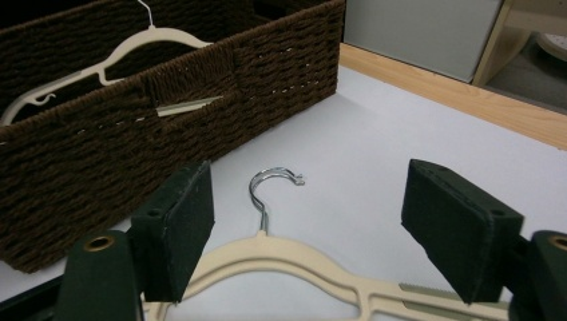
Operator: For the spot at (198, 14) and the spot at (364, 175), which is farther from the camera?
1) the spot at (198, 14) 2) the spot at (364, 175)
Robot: 1
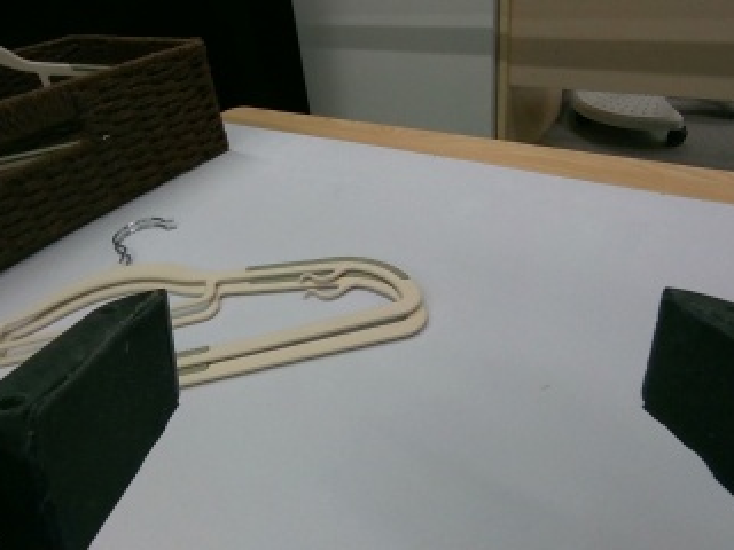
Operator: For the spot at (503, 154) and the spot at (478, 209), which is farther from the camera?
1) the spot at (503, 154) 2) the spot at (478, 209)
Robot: 1
